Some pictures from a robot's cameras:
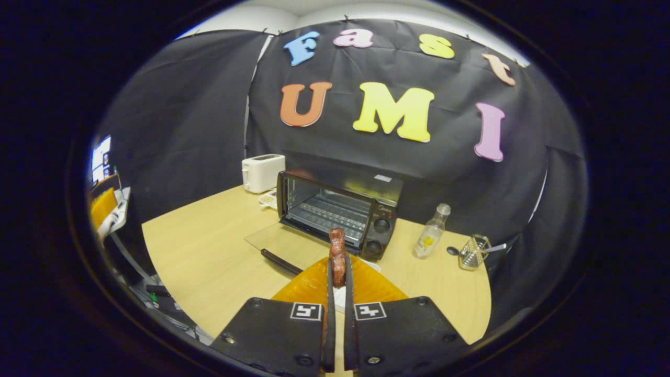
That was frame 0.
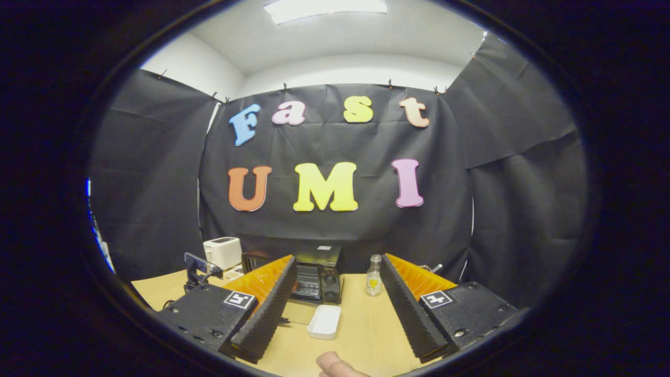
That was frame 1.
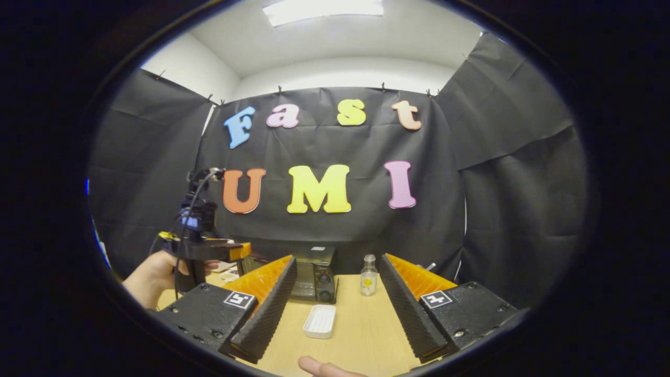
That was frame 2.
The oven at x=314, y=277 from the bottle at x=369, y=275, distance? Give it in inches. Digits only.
7.2
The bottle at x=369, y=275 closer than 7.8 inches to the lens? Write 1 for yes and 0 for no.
0
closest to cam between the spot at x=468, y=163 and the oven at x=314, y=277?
oven at x=314, y=277
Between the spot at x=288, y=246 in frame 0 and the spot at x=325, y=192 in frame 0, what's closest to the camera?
spot at x=288, y=246 in frame 0
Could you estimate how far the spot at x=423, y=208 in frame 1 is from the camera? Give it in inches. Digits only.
30.9
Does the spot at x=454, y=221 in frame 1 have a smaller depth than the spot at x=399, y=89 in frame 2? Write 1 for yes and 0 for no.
1
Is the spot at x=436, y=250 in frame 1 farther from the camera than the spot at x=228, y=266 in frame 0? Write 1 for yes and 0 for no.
1
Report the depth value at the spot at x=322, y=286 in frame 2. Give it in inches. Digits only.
16.8
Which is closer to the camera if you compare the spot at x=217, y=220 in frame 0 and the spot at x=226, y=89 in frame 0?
spot at x=217, y=220 in frame 0
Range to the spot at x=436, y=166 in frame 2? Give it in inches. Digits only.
32.7
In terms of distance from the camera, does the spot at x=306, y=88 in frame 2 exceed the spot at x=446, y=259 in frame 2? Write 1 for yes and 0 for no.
1
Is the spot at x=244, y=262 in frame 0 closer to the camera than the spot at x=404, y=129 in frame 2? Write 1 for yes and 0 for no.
1
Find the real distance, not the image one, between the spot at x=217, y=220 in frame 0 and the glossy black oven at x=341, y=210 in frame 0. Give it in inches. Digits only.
17.4
